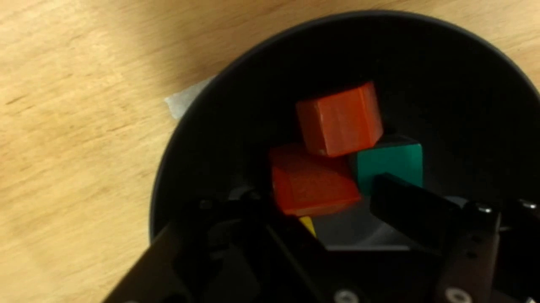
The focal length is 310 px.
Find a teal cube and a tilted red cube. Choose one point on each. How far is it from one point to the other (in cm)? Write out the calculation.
Teal cube: pixel (390, 161), depth: about 14.2 cm
Tilted red cube: pixel (341, 122), depth: about 13.4 cm
Offset across the image: about 3.0 cm
Depth offset = 14.2 - 13.4 = 0.8 cm
Distance = sqrt(offset across the image^2 + depth offset^2) = sqrt(3.0^2 + 0.8^2) = 3.1 cm
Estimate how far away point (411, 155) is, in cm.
14.0
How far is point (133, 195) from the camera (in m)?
0.18
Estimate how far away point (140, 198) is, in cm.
18.3
